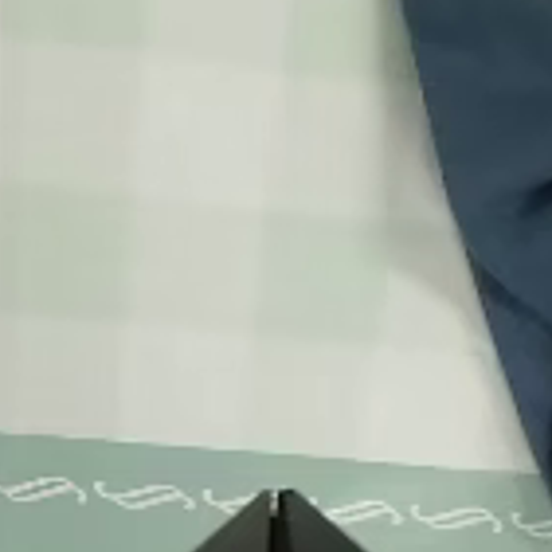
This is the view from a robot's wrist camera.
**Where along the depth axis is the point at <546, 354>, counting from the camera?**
Approx. 299 mm.

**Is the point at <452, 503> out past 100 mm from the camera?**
Yep.

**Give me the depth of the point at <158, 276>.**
Approx. 291 mm.

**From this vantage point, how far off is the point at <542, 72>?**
Approx. 277 mm.

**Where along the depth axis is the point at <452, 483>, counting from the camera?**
Approx. 318 mm.

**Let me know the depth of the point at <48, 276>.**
Approx. 288 mm.

